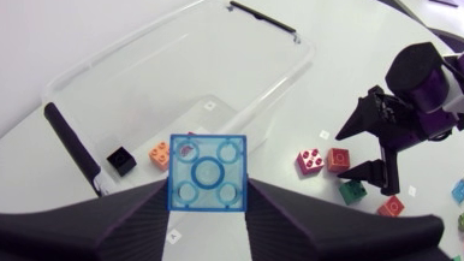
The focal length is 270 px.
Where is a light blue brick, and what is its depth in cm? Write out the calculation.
Position in the image: (208, 171)
Opposite edges: (168, 173), (247, 173)
Apparent size = 247 - 168 = 79 px
Physical size ≈ 3.1 cm
Distance = focal length * physical size / apparent size = 270 * 3.1 / 79 = 10.6 cm
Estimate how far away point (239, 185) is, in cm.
10.4
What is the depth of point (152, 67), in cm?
36.7
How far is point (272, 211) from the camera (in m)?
0.070
